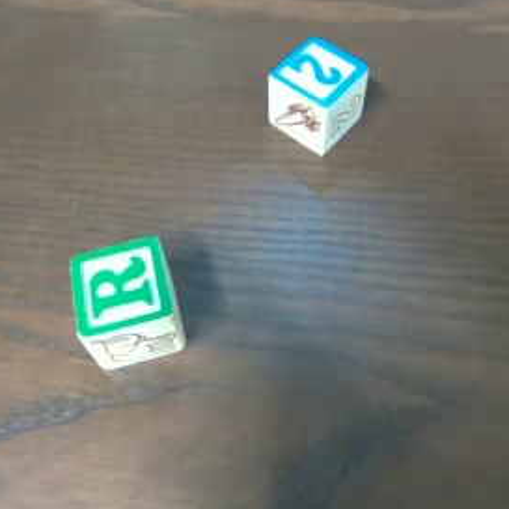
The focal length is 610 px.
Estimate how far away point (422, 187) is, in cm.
24.2
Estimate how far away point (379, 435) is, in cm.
19.0
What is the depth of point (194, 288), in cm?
22.2
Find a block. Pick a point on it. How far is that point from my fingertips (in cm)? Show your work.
Where the fingertips would meet: pixel (241, 398), depth ≈ 9.5 cm
Block: pixel (125, 301), depth ≈ 18.7 cm
Ahead = object depth - fingertip depth = 18.7 - 9.5 = 9.2 cm
Right of the fingertips ≈ -3.6 cm
Down from the fingertips ≈ 0.4 cm
Straight-line distance = √(ahead² + right² + down²) = √(9.2² + (-3.6)² + 0.4²) = 9.9 cm
